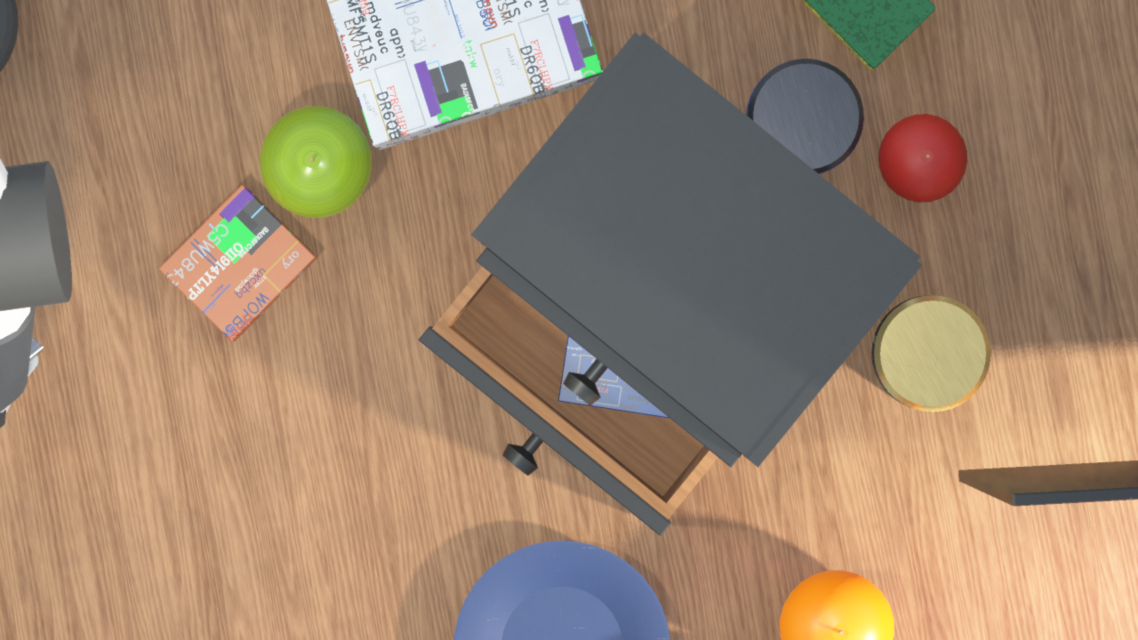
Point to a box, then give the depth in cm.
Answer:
(237, 263), 282.6 cm

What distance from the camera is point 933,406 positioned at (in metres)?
2.819

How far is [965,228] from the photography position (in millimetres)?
2854

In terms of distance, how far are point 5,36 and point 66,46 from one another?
53 mm

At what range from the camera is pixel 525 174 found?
2565 mm

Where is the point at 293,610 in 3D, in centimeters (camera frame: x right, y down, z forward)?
(-20.3, 21.4, 285.5)

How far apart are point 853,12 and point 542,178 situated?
370 millimetres

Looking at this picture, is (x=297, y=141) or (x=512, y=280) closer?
(x=512, y=280)

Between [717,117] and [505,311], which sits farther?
[505,311]

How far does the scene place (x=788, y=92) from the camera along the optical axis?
281.8 cm

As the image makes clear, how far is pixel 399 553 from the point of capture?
285.5cm

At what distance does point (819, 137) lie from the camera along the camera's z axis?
2.818m

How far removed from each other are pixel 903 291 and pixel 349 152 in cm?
42.2

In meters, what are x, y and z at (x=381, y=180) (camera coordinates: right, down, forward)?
(-0.138, -0.102, 2.853)

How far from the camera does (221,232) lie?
9.272 feet

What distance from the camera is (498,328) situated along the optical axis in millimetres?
2842

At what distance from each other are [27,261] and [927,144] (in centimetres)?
71.1
